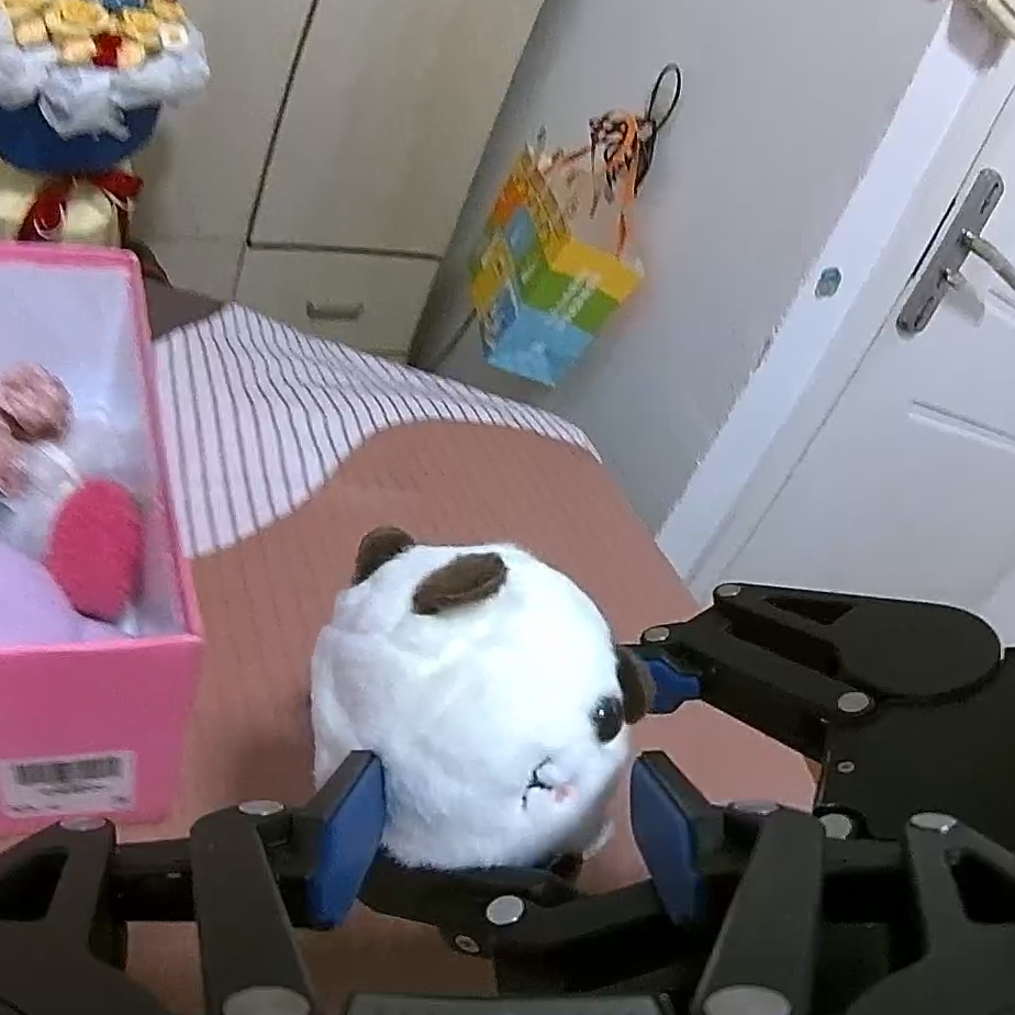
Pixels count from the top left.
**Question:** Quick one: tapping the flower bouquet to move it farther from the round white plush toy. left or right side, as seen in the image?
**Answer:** right

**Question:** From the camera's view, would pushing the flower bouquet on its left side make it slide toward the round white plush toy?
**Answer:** yes

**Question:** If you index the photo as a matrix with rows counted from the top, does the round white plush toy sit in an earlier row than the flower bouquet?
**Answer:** no

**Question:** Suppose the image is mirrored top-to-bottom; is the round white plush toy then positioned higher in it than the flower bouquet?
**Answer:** yes

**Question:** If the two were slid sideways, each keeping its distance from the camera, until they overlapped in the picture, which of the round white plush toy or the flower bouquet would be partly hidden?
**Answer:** the flower bouquet

